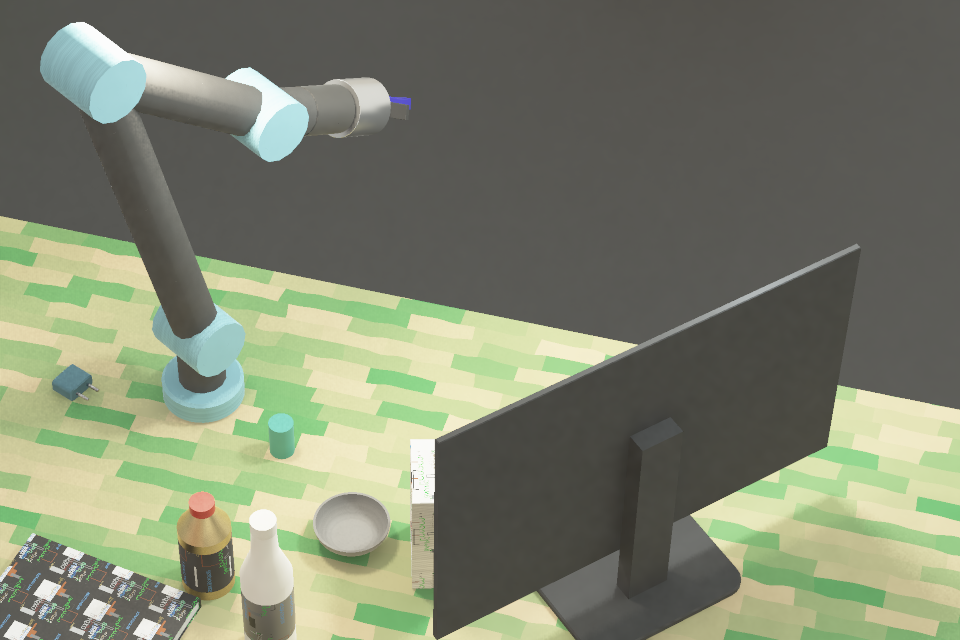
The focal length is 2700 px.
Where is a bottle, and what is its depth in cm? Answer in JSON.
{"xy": [205, 548], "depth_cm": 311.3}
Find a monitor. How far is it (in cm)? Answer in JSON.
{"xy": [638, 464], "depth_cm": 301.1}
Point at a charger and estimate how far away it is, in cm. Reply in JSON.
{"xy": [73, 383], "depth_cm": 338.9}
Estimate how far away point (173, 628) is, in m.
3.13
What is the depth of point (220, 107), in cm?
304.1
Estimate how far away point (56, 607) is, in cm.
315.2
